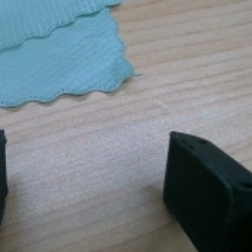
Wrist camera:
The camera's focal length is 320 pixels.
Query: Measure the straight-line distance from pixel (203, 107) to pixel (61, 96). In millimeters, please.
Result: ~57 mm
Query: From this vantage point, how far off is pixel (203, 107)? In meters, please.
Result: ~0.137 m
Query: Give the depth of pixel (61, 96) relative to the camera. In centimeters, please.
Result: ~12.7 cm
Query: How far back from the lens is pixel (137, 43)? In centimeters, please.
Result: ~15.2 cm
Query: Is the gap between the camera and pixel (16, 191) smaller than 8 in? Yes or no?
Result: Yes
